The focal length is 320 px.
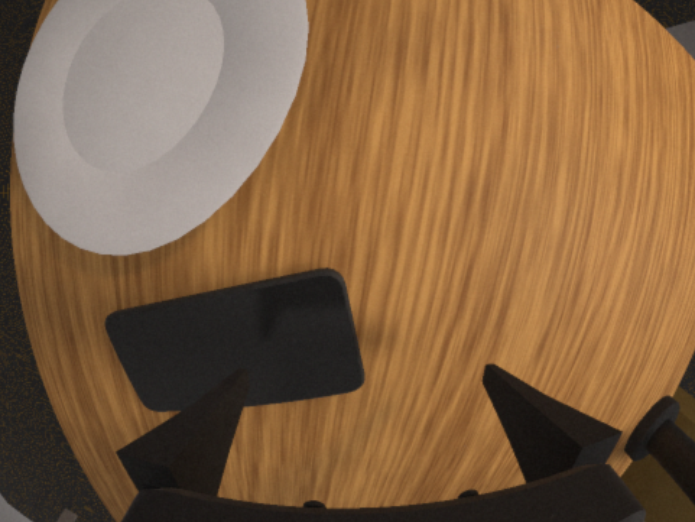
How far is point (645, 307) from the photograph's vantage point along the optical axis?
0.173 meters

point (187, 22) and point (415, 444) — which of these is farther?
point (415, 444)

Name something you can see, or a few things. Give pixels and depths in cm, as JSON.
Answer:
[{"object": "phone", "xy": [243, 330], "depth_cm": 14.9}, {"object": "plate", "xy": [152, 107], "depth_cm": 12.3}]

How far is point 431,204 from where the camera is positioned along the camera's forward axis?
0.147 meters

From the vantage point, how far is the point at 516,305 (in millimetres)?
163

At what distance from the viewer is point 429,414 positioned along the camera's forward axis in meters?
0.179

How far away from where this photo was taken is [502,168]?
0.143m

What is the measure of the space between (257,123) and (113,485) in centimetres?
35.3

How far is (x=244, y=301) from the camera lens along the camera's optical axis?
0.477 feet

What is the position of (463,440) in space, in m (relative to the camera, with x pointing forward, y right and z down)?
(0.188, 0.082, 0.126)

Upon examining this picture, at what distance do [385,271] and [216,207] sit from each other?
3.33 inches

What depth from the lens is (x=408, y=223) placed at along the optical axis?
14.8 cm

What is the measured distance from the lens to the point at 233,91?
0.395 ft

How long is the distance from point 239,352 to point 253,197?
3.09 inches

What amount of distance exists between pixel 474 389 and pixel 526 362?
1.54 inches

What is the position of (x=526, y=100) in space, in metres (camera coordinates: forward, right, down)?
(0.134, 0.095, -0.086)

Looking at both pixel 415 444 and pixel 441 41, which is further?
pixel 415 444
